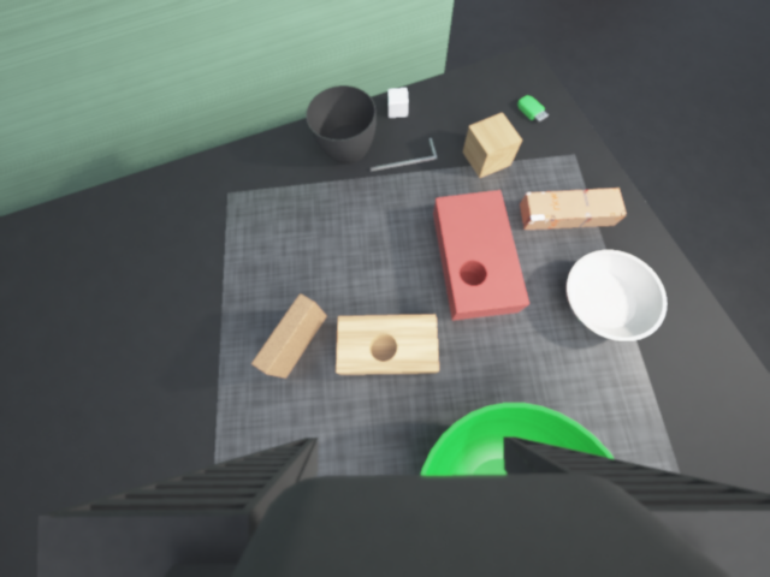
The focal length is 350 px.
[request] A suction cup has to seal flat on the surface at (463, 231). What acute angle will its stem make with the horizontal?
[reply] Roughly 90°
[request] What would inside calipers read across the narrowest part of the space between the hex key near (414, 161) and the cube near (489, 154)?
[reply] Roughly 3.2cm
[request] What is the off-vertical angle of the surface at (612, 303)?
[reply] Roughly 90°
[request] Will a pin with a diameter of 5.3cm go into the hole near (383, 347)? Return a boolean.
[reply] False
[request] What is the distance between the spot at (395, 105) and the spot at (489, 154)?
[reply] Roughly 13.6cm
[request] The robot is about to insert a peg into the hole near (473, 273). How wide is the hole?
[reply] Roughly 2.7cm
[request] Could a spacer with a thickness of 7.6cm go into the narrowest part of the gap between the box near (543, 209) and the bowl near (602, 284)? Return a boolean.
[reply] False
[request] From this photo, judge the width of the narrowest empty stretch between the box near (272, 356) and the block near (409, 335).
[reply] Roughly 1.7cm
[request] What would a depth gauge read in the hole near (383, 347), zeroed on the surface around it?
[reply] Roughly 1.9cm
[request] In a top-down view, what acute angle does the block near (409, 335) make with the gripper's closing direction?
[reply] Roughly 0°
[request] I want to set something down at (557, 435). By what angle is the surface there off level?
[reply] Roughly 63°
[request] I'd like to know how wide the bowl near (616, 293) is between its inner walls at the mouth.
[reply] Roughly 8.4cm
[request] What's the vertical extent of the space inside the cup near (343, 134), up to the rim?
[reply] Roughly 4.7cm
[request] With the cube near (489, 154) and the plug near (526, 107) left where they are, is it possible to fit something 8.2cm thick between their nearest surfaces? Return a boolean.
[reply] False
